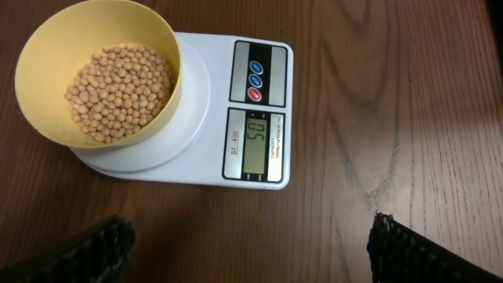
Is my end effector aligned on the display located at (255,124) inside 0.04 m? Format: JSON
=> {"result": true}
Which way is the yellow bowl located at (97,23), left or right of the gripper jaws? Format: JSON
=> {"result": "left"}
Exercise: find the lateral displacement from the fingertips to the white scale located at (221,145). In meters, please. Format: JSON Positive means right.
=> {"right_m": -0.029}
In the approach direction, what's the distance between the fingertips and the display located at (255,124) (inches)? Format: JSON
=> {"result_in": 6.1}
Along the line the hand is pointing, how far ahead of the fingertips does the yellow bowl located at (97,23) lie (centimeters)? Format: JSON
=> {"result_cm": 16.1}
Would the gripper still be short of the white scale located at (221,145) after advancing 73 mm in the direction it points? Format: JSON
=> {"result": true}
